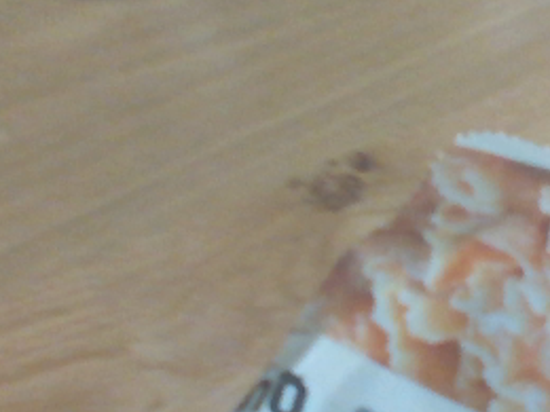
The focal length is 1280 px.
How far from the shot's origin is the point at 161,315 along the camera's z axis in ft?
1.288

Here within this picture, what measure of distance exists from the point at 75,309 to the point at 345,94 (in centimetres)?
12.2

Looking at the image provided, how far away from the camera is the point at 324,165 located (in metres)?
0.427

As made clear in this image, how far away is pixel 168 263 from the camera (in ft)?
1.323

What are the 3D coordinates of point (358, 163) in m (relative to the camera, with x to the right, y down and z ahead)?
(0.028, -0.014, 0.428)

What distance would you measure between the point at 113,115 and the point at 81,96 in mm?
13

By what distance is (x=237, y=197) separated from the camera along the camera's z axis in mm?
418

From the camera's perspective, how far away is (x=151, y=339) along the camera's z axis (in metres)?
0.388

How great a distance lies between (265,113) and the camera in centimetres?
43.7

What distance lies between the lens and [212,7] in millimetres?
461

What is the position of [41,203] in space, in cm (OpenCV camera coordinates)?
(-7.4, -0.1, 41.2)

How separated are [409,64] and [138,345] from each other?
0.144m

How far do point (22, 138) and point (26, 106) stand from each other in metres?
0.013

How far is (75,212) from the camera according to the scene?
1.349 ft

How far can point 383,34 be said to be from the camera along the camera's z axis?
459 mm

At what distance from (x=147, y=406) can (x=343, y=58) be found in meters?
0.148

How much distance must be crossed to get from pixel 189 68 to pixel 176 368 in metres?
0.115

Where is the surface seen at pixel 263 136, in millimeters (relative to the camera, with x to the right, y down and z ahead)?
(-4, -24, 432)
